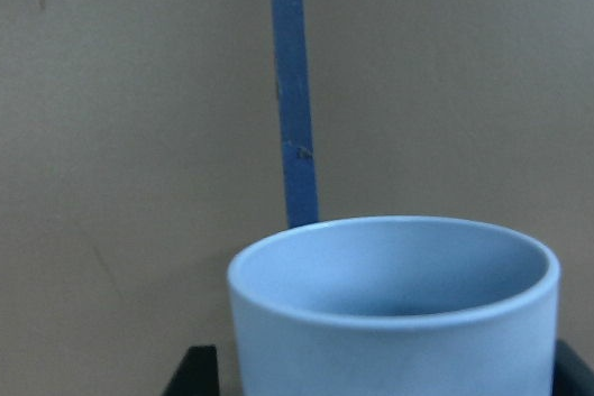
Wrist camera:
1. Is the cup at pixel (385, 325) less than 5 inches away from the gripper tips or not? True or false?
true
